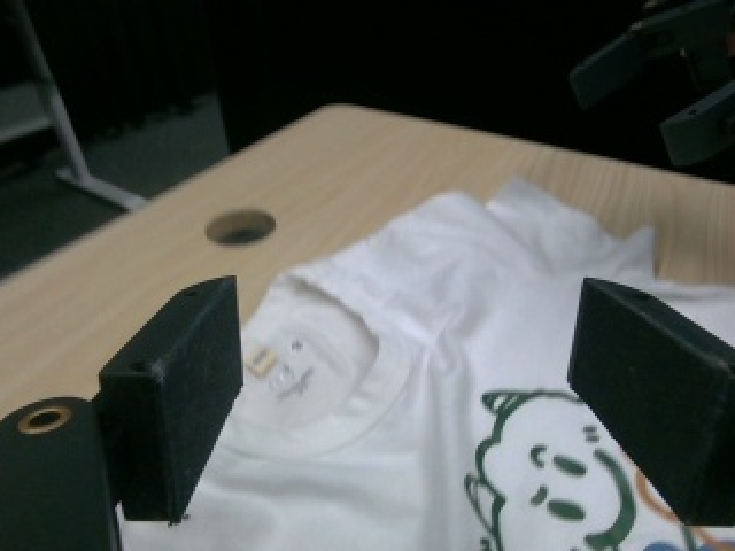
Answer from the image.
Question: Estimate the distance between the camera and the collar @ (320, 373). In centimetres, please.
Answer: approx. 24.7 centimetres

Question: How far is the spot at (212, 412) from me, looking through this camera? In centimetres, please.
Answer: approx. 8.3 centimetres

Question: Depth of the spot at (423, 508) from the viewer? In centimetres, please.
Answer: approx. 19.3 centimetres

